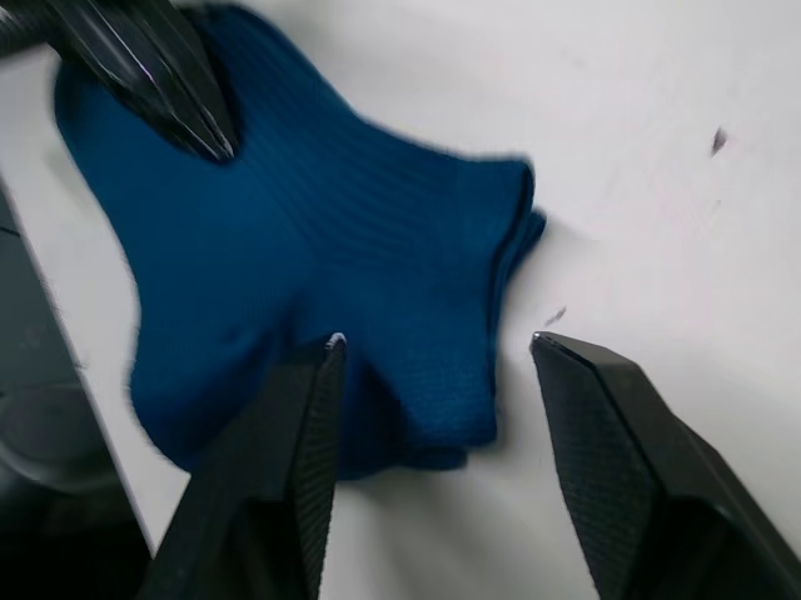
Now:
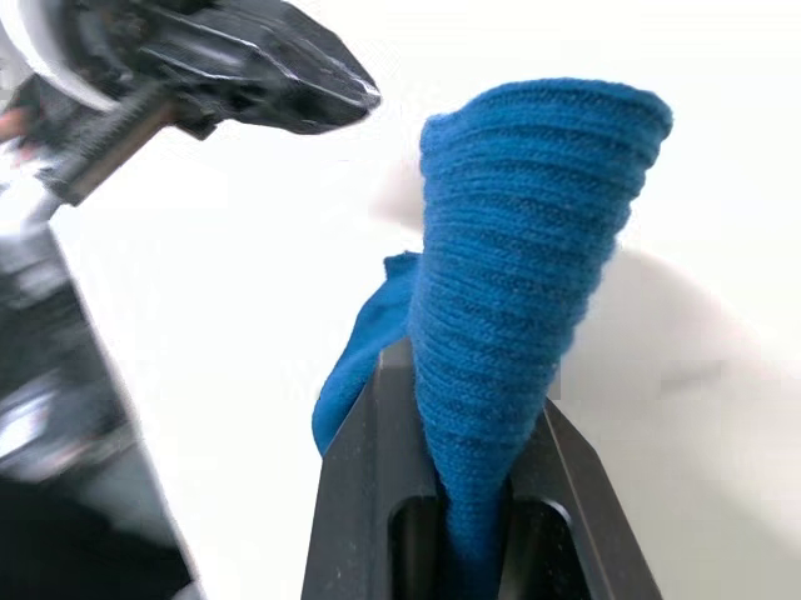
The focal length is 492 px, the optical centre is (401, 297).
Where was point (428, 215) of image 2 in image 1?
moved
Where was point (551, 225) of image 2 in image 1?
moved
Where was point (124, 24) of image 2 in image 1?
out of view
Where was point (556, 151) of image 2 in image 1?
moved
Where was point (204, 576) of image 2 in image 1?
[68, 312]
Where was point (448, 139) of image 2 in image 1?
moved
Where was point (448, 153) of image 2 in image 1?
moved
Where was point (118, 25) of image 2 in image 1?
out of view
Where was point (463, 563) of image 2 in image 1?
moved
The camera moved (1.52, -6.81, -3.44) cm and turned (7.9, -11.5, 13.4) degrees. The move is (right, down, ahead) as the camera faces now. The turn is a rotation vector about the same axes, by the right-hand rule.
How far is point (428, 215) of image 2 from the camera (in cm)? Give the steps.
In image 1: it moved, so can't triangulate
Estimated depth ≈ 6.5 cm
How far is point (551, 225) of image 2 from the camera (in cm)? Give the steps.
In image 1: it moved, so can't triangulate
Estimated depth ≈ 5.4 cm
